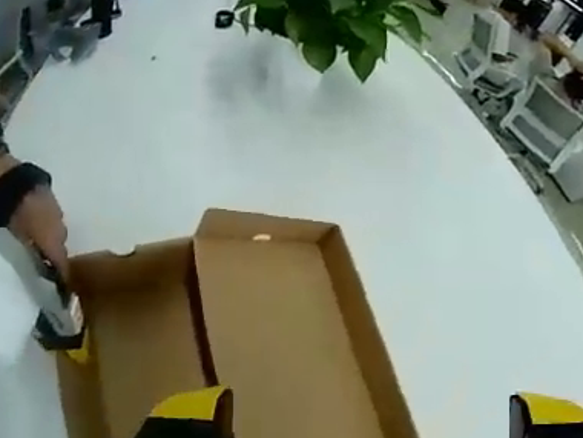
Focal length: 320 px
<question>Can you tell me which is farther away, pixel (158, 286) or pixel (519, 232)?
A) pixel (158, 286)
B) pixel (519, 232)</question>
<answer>B)</answer>
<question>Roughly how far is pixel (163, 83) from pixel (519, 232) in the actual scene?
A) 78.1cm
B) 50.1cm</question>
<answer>A)</answer>
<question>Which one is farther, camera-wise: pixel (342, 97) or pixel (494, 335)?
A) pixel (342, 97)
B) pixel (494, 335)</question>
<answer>A)</answer>
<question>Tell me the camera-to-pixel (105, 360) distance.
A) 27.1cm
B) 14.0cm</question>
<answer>A)</answer>
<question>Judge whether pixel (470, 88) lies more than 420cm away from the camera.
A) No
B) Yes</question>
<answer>A)</answer>
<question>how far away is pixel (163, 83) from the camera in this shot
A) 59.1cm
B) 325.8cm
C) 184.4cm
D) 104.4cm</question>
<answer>A)</answer>
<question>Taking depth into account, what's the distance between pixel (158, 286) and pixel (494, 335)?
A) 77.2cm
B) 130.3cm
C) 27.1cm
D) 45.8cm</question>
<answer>D)</answer>
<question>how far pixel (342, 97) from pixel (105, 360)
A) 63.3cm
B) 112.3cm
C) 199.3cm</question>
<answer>A)</answer>
